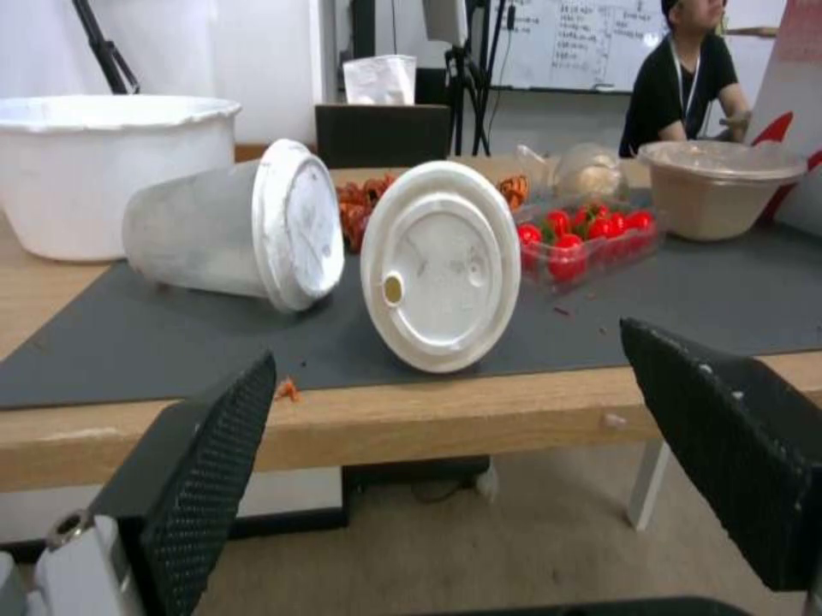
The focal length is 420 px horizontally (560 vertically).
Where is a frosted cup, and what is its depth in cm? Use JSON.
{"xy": [249, 228], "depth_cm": 25.3}
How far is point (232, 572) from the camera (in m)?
1.022
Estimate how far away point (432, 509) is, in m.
1.178
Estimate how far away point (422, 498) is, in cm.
120.8
